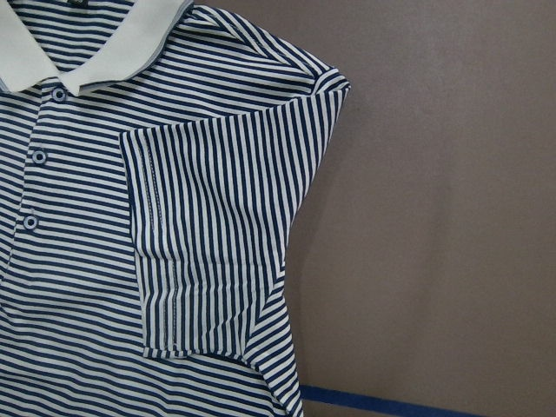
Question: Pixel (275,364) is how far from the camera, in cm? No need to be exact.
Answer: Roughly 27 cm from the viewpoint.

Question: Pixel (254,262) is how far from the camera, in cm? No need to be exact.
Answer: Roughly 28 cm from the viewpoint.

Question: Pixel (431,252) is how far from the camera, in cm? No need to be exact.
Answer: Roughly 27 cm from the viewpoint.

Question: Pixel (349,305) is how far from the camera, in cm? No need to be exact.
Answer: Roughly 28 cm from the viewpoint.

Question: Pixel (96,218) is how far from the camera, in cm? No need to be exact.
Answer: Roughly 30 cm from the viewpoint.

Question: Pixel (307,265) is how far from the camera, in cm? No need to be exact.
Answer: Roughly 28 cm from the viewpoint.

